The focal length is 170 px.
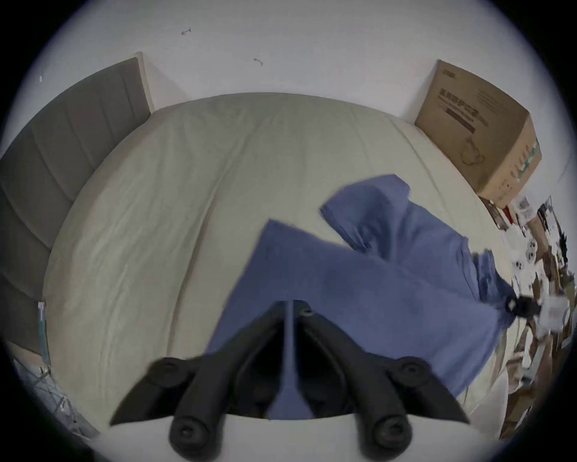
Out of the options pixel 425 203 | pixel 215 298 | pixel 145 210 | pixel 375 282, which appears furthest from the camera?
pixel 425 203

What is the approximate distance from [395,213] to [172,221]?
34.7 cm

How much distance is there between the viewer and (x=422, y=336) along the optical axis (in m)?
0.155

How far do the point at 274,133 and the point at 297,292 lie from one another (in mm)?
363

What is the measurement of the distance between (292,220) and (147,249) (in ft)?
0.709

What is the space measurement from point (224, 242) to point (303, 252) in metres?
0.101

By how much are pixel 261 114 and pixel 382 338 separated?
593 mm

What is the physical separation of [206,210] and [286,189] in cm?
12.7

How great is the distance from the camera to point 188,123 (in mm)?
407

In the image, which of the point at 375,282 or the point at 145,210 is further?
the point at 145,210

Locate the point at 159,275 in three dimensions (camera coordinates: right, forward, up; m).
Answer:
(-0.167, 0.175, -0.056)

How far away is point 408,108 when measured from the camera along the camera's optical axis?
0.651 m

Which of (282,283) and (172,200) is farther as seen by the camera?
(172,200)

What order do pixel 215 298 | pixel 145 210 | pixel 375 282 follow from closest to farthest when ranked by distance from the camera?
pixel 215 298 < pixel 375 282 < pixel 145 210

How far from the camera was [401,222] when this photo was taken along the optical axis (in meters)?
0.249

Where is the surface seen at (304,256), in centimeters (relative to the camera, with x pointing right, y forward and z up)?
(2.0, 20.8, -3.1)

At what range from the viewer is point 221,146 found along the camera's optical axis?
1.079 ft

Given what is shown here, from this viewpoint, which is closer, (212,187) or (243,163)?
(212,187)

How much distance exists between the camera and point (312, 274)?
0.647 ft

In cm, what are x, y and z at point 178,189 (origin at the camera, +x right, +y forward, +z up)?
(-19.2, 25.2, 7.4)

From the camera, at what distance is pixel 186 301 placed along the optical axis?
16.4 centimetres

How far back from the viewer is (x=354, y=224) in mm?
241

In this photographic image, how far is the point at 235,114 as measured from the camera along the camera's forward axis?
0.438 m
